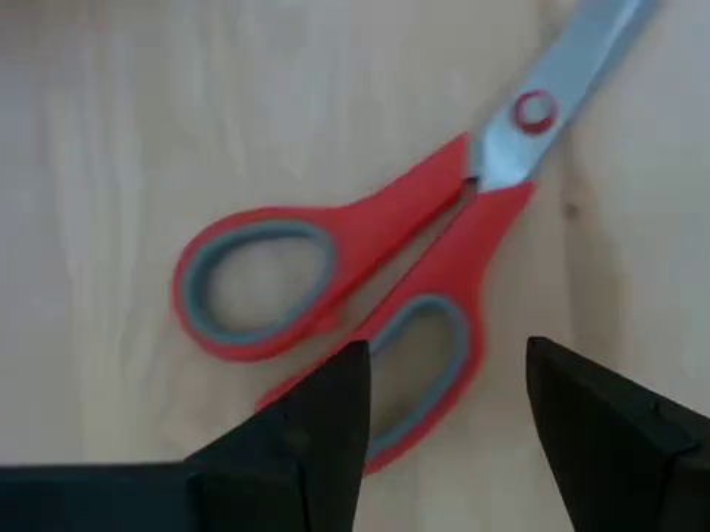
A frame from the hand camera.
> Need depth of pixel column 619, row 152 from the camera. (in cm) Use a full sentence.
From the lens, pixel column 619, row 152 is about 11.9 centimeters away.
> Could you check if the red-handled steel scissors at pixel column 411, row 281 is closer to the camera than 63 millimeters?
Nope
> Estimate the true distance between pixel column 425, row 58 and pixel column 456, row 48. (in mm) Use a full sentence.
Between pixel column 425, row 58 and pixel column 456, row 48, the distance is 9 millimeters.
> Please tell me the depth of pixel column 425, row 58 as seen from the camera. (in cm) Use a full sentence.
The z-distance from the camera to pixel column 425, row 58 is 12.6 centimeters.
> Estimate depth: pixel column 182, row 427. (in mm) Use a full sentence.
The distance from the camera to pixel column 182, row 427 is 136 millimeters.
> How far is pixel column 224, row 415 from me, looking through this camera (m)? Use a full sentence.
Pixel column 224, row 415 is at a depth of 0.134 meters.
